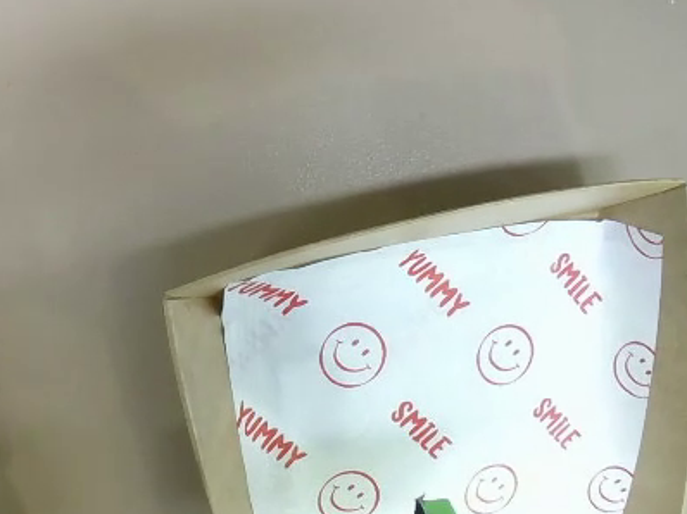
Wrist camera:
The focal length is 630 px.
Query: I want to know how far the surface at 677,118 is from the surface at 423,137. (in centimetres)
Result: ~9.4 cm
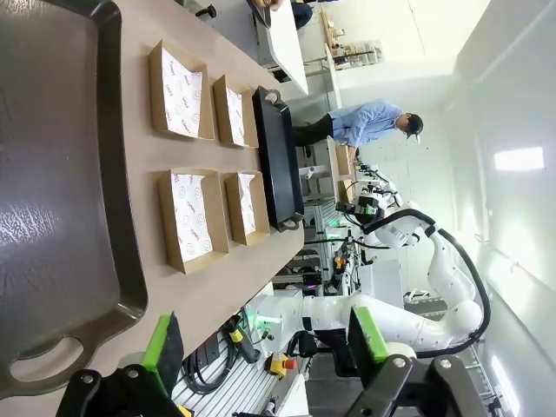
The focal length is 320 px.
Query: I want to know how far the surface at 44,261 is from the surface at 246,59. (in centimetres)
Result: ~74.9 cm
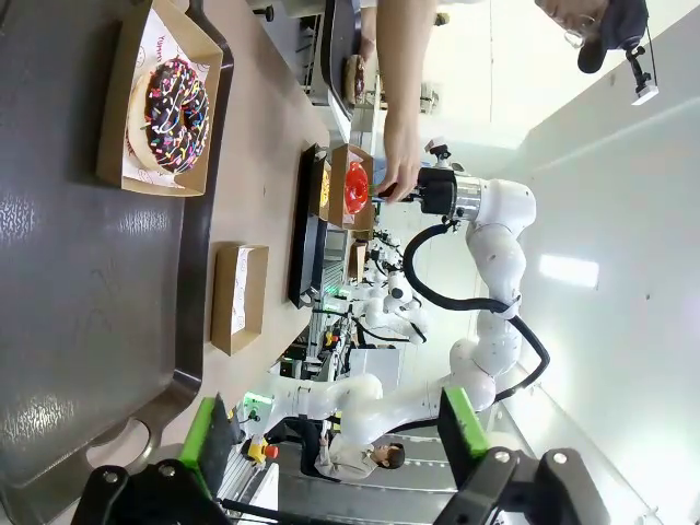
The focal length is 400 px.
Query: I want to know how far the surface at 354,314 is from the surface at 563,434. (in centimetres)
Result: ~196.9 cm
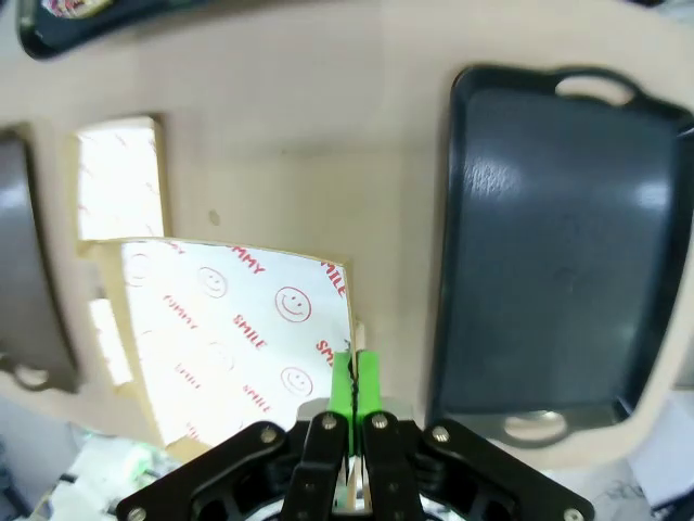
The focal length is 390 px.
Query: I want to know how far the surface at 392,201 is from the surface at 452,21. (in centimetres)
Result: ~17.5 cm
